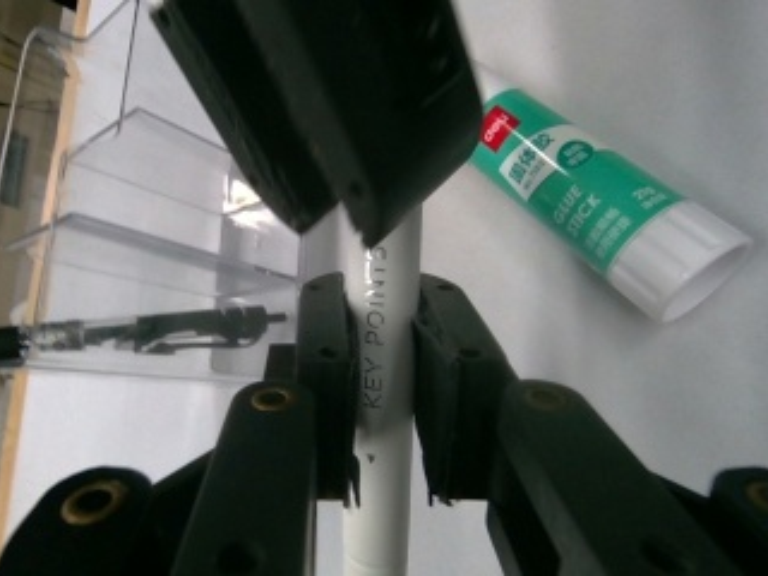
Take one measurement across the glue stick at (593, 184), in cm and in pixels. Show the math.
Physical span ~ 2.3 cm
Edge pixels: (559, 235), (615, 152)
Apparent span = sqrt((615 - 559)**2 + (235 - 152)**2) = 100 px
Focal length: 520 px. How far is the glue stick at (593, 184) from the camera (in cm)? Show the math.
Distance = focal length * physical span / apparent span = 520 * 2.3 / 100 = 12.0 cm
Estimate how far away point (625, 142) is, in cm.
14.4
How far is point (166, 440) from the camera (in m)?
0.261
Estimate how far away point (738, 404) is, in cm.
11.7
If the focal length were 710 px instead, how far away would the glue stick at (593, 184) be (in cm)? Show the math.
Distance = focal length * physical span / apparent span = 710 * 2.3 / 100 = 16.3 cm
